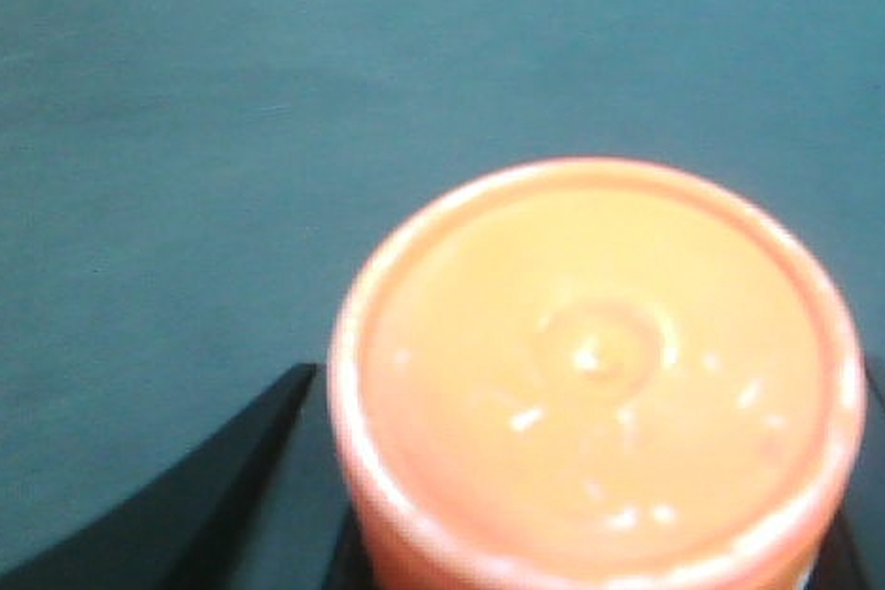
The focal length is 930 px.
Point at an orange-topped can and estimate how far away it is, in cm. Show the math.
Pixel: (596, 367)
Endpoints: (331, 404), (863, 404)
Span in the image = 863 - 331 = 532 px
True span: about 4.8 cm
Distance from the camera = focal length * true span / span in the image = 930 * 4.8 / 532 = 8.4 cm
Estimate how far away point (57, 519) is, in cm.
41.2
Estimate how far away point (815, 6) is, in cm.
67.9
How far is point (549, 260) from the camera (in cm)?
9.5
